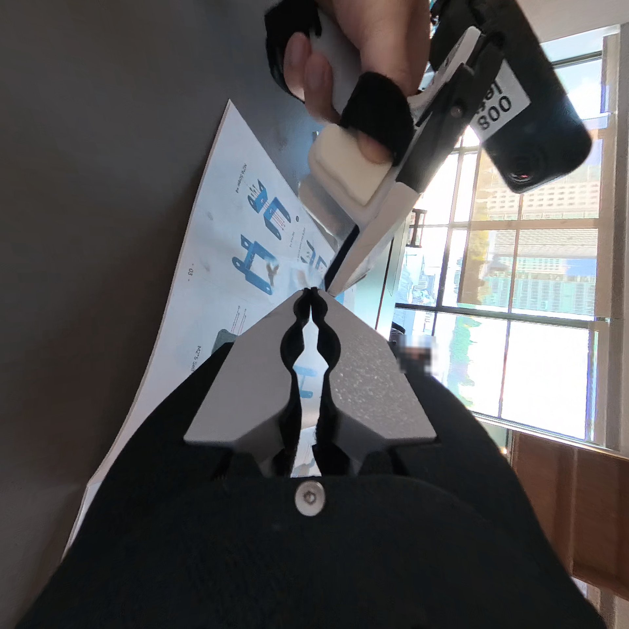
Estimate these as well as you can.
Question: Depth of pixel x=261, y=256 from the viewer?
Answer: 7.5 inches.

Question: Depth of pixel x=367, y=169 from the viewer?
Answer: 5.2 inches.

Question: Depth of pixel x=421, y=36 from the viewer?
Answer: 4.8 inches.

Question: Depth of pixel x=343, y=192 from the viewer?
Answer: 5.3 inches.

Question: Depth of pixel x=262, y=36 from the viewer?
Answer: 6.8 inches.

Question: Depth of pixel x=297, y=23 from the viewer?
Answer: 5.4 inches.

